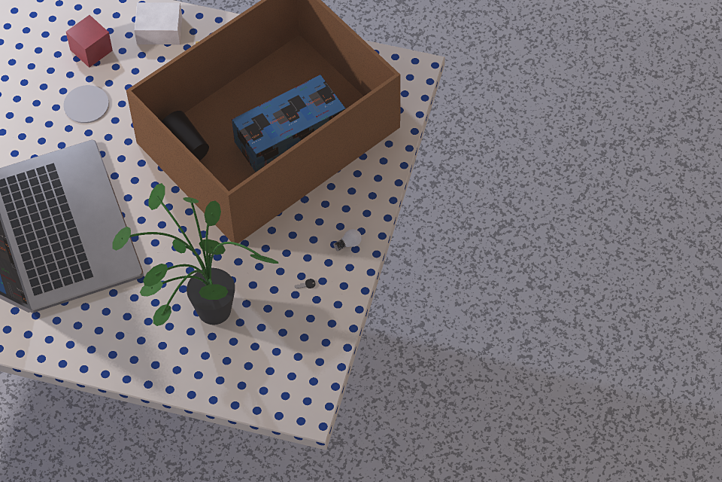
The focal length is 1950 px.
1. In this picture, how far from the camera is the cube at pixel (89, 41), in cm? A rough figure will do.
373 cm
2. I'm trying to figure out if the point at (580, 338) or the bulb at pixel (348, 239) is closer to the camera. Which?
The bulb at pixel (348, 239)
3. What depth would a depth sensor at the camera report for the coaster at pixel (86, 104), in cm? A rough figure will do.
373 cm
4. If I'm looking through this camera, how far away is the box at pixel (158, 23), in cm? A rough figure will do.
377 cm
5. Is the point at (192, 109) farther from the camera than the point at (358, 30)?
No
